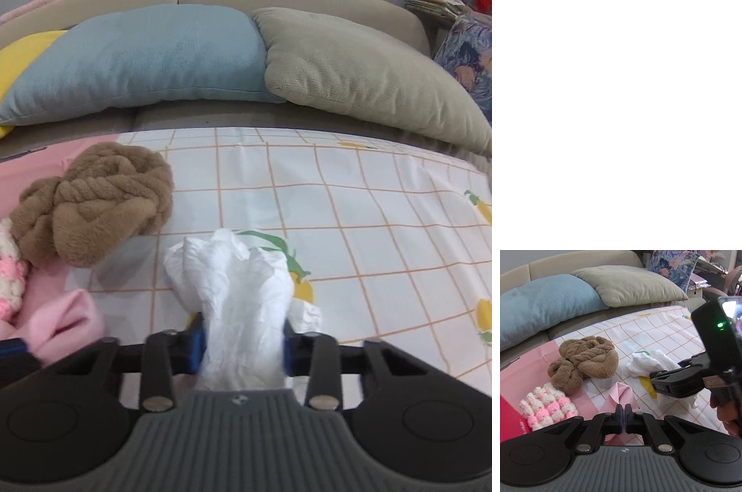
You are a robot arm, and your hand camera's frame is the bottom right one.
[INFO] nearer the camera, the spot at pixel [662, 343] or the pink cloth at pixel [618, 397]: the pink cloth at pixel [618, 397]
[INFO] 3D distance between the spot at pixel [654, 396] and the pink cloth at pixel [618, 397]: 8.5 cm
[INFO] nearer the camera, the spot at pixel [669, 411] or the spot at pixel [619, 255]: the spot at pixel [669, 411]
[INFO] range to the spot at pixel [634, 415]: 10.8 cm
[INFO] sensor-to-spot at pixel [654, 396] distance: 23.5 cm
[INFO] the spot at pixel [669, 392] camera depth: 14.8 cm
